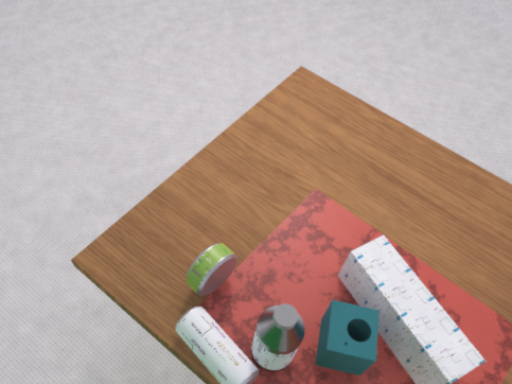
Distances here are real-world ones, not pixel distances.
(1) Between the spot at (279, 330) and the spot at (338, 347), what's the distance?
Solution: 0.105m.
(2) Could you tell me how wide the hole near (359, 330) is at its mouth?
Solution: 0.034m.
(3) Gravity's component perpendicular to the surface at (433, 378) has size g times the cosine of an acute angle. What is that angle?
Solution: 90 degrees.
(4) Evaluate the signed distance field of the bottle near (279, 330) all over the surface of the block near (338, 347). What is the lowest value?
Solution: 0.035m.
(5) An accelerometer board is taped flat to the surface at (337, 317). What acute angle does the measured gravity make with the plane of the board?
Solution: 90 degrees.
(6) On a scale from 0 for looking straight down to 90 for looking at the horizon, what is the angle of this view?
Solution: 37 degrees.
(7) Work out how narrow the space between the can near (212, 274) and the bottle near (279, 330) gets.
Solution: 0.100m.
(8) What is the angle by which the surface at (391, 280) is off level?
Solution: 0 degrees.
